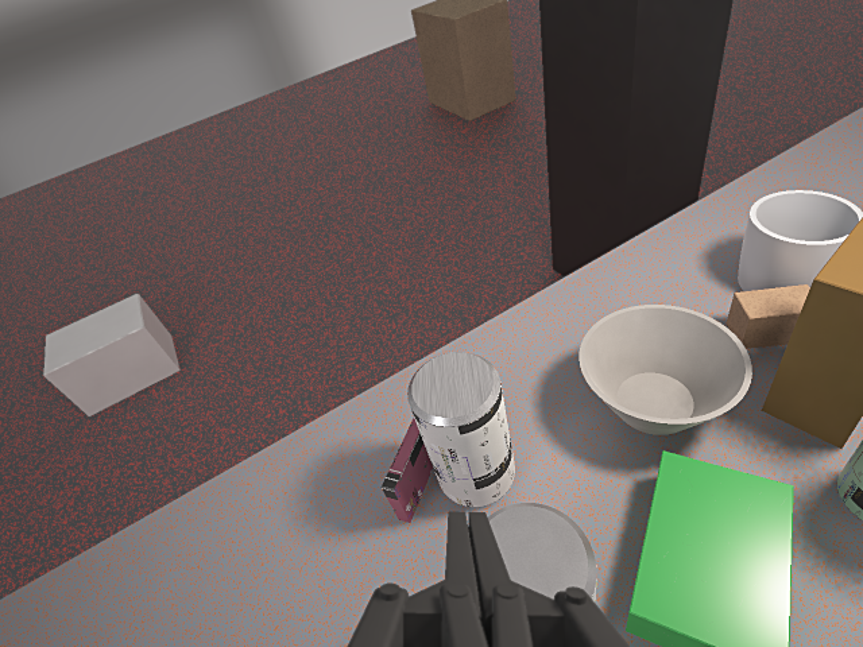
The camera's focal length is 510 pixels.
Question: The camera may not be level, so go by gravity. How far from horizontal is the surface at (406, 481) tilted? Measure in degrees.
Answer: 89°

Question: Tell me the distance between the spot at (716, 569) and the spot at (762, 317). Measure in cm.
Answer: 23 cm

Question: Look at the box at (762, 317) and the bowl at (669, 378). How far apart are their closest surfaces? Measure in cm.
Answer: 4 cm

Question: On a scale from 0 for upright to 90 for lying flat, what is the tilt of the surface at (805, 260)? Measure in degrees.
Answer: 1°

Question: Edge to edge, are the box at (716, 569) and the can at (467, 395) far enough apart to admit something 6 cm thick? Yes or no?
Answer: yes

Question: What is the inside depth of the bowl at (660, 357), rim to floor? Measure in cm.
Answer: 6 cm

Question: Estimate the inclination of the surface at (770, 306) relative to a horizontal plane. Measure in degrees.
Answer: 0°

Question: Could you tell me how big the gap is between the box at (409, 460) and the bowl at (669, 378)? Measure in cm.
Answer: 13 cm

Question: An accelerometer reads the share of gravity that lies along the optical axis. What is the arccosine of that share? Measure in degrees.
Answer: 47°

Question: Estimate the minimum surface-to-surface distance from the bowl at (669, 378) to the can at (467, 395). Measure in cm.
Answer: 7 cm

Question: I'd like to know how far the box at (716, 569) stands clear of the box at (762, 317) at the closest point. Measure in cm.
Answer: 15 cm

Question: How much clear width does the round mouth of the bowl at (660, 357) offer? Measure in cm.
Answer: 12 cm

